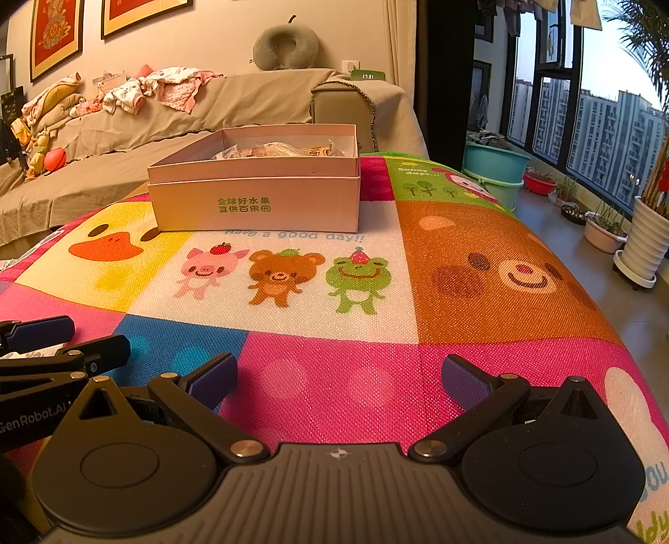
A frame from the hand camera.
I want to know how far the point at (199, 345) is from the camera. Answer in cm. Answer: 16.4 cm
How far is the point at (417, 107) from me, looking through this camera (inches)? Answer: 39.5 in
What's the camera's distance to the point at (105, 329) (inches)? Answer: 6.6 in
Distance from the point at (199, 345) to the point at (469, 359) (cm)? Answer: 15.1 cm
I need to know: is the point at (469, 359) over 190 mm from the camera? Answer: no
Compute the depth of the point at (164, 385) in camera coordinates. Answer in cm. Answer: 7.9 cm
